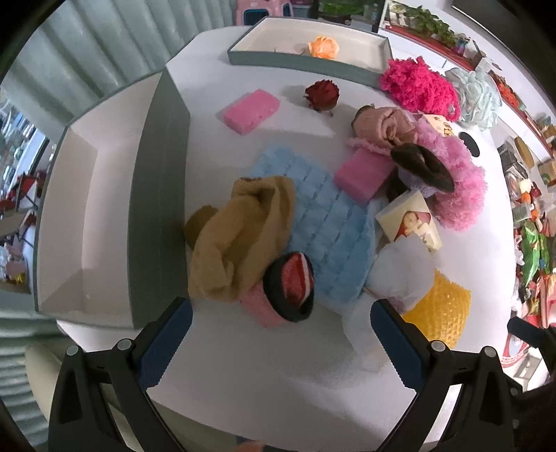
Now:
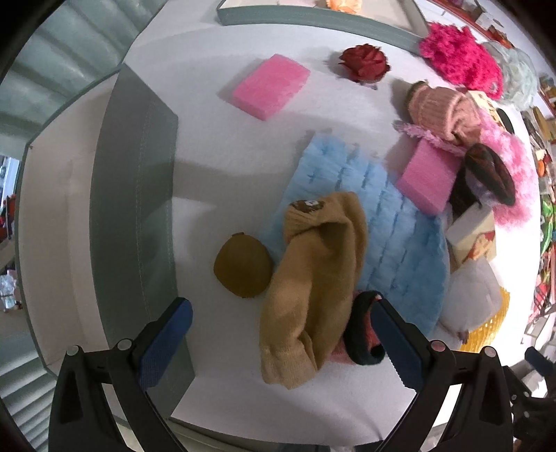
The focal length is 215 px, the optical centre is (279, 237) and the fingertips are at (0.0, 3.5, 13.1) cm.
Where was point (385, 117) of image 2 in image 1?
[334, 135]
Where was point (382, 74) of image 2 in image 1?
[333, 102]
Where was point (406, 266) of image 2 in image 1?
[340, 245]
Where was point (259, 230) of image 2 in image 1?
[222, 205]
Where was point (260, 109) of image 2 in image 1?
[239, 126]
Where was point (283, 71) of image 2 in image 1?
[260, 100]
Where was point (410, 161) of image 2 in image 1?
[346, 162]
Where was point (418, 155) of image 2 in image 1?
[354, 157]
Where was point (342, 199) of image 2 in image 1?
[278, 178]
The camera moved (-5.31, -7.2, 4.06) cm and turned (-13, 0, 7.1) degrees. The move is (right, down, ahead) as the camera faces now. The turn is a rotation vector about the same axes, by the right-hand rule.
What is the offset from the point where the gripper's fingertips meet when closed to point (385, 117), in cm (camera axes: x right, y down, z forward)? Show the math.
In image 1: (334, 135)
Lens distortion: too large to triangulate
Depth: about 16.7 cm
Right of the camera: about 10.2 cm
Down from the camera: about -11.7 cm
Offset = (right, down, depth) - fingertips = (10.2, -11.7, 16.7) - (0.0, 3.5, 13.1) = (10.2, -15.2, 3.6) cm
Between the fingers? no
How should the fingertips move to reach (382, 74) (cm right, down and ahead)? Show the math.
In image 1: (333, 102)
Lens distortion: too large to triangulate
Depth: about 13.8 cm
Right of the camera: about 9.5 cm
Down from the camera: about -15.0 cm
Offset = (right, down, depth) - fingertips = (9.5, -15.0, 13.8) - (0.0, 3.5, 13.1) = (9.5, -18.5, 0.7) cm
Between the fingers? no
